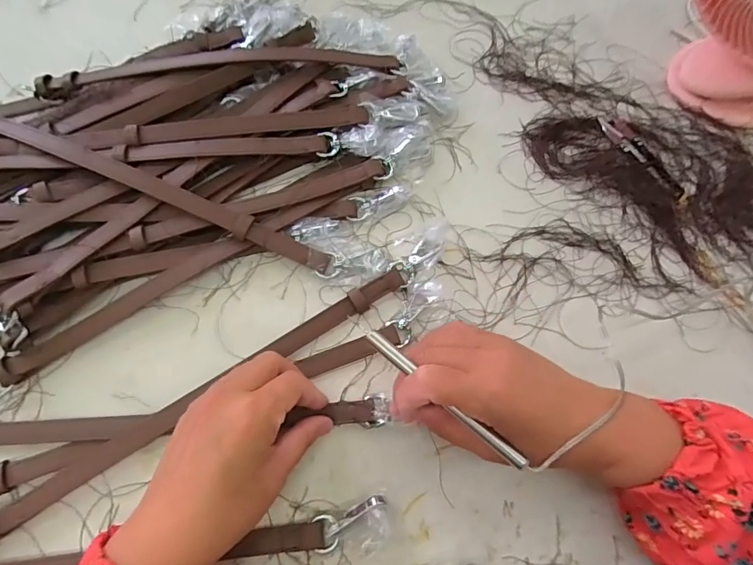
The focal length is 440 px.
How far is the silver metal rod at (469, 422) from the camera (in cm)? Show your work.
Edge pixels: (368, 333), (527, 468)
Real size ≈ 12.9 cm
Apparent size = √((527 − 368)² + (468 − 333)²) = 209 px
Distance from the camera = focal length × real size / apparent size = 440 × 12.9 / 209 = 27.2 cm
